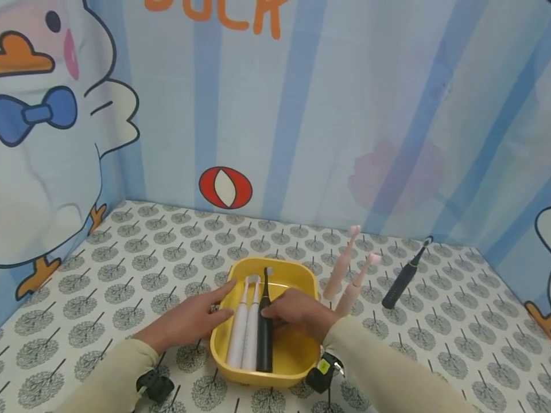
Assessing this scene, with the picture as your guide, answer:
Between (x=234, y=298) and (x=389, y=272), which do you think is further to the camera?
(x=389, y=272)

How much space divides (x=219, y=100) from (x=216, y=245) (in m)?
0.36

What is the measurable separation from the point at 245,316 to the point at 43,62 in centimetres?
53.4

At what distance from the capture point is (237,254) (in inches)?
26.86

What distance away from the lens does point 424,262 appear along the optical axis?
0.76 meters

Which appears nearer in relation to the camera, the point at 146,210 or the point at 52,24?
the point at 52,24

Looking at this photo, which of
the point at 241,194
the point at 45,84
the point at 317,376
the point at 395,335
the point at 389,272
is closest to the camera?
the point at 317,376

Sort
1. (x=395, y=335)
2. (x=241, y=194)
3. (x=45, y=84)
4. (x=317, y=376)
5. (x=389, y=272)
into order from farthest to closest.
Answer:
(x=241, y=194) > (x=389, y=272) > (x=395, y=335) > (x=45, y=84) > (x=317, y=376)

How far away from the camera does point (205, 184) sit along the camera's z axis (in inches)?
30.54

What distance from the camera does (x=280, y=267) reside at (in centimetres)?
59.3

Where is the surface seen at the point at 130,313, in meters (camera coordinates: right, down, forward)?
(-0.253, 0.204, 0.517)

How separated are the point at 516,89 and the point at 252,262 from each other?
66.8 cm

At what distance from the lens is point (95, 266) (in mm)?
593

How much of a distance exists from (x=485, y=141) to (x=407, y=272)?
387mm

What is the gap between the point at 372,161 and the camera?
2.303ft

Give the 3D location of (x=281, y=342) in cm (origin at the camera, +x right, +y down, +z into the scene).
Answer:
(0.9, 25.5, 50.2)

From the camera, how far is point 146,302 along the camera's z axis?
0.54 metres

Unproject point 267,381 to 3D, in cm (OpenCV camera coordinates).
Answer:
(-1.2, 28.6, 43.9)

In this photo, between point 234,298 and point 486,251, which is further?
point 486,251

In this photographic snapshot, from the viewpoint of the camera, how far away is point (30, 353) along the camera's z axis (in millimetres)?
439

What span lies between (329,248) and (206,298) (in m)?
0.38

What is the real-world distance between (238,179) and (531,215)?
70.7cm

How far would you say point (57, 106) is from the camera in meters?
0.48
